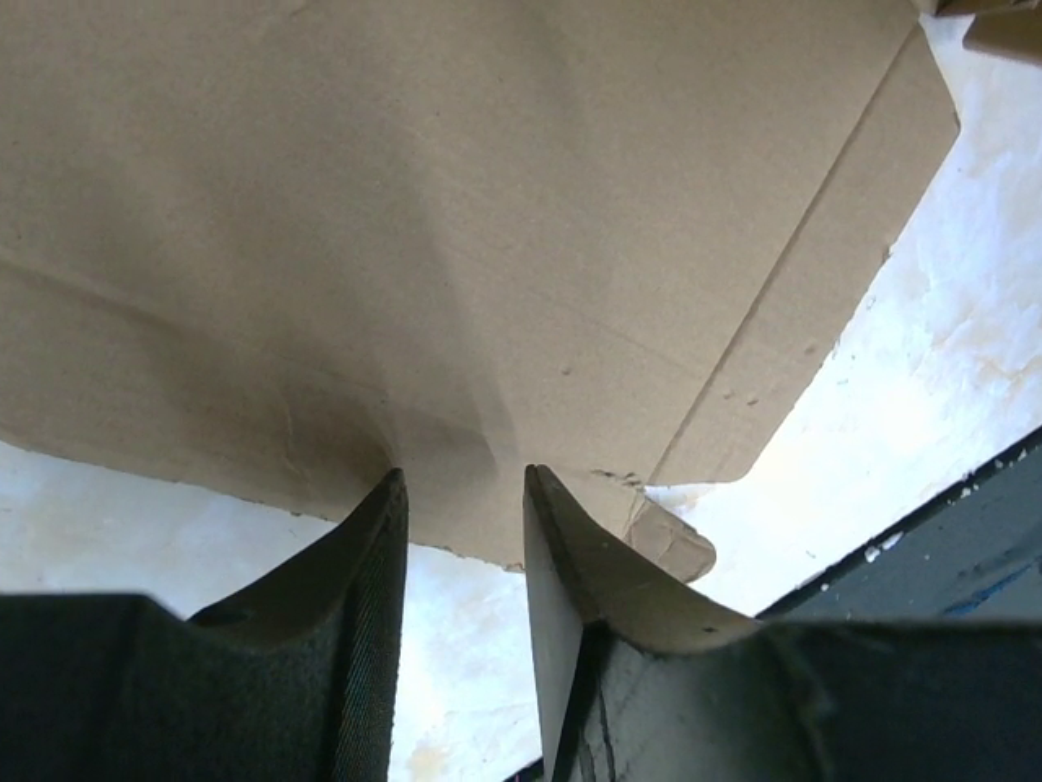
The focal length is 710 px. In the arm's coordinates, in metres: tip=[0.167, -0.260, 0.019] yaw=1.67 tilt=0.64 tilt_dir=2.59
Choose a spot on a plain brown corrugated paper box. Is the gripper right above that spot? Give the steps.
Plain brown corrugated paper box: at (258, 251)
Going straight down, the gripper lands at: (451, 463)
Error right in the image ≈ -0.037 m
Error up in the image ≈ 0.050 m
Image right, in the arm's axes = (cos(yaw), sin(yaw)) = (cos(1.67), sin(1.67)) = (-0.099, 0.995)
Image up, in the arm's axes = (-sin(yaw), cos(yaw)) = (-0.995, -0.099)
Move = error right * image right + error up * image up = -0.037 * (-0.099, 0.995) + 0.050 * (-0.995, -0.099) = (-0.046, -0.042) m
Target = tip + move = (0.167, -0.260) + (-0.046, -0.042) = (0.121, -0.302) m
Length of the move = sqrt((-0.046)^2 + (-0.042)^2) = 0.062 m
Lined up (within 0.02 m)? 0.062 >= 0.02, so no
